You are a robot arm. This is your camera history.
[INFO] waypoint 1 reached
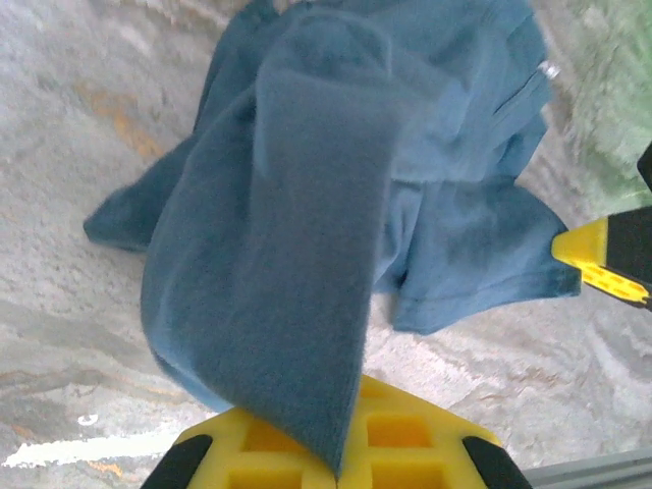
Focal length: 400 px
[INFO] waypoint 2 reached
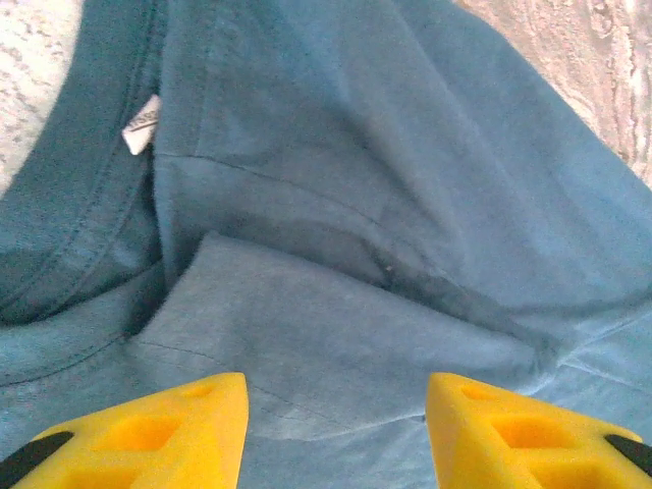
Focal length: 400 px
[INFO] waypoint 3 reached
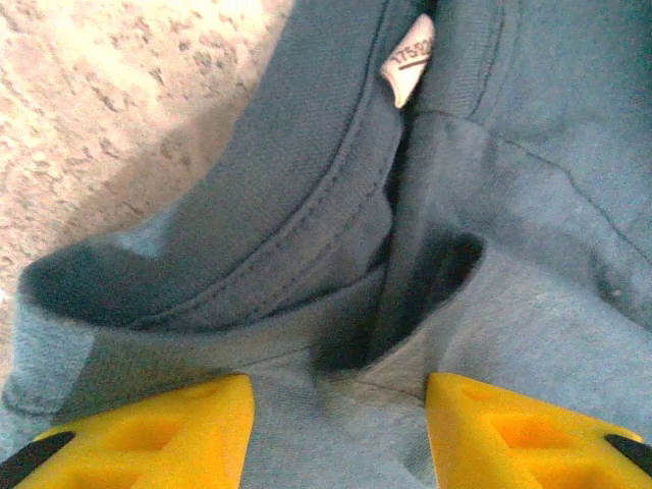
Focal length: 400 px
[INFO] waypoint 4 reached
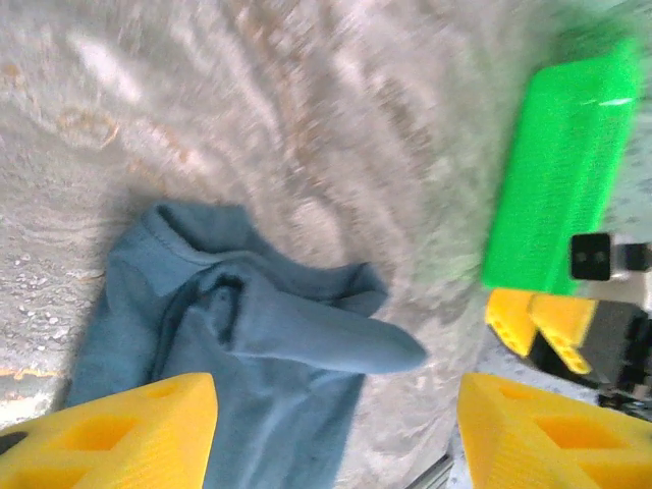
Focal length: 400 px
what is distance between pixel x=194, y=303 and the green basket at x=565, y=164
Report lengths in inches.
17.7
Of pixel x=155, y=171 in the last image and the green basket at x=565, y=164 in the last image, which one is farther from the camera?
green basket at x=565, y=164 in the last image
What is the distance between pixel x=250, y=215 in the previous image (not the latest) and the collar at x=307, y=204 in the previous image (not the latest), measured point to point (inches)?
0.4
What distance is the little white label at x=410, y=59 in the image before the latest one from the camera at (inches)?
3.0
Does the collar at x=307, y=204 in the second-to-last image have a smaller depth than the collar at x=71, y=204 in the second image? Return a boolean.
True
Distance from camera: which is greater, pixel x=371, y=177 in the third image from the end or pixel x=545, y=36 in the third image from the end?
pixel x=545, y=36 in the third image from the end
